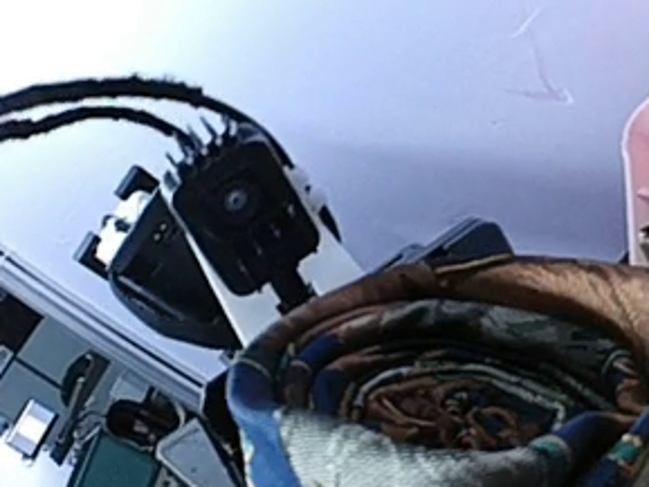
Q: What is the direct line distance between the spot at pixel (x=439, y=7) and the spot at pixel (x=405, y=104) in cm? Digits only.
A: 10.1
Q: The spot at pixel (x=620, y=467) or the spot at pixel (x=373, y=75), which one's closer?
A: spot at pixel (x=620, y=467)
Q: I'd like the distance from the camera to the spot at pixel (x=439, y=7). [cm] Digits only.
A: 69.7
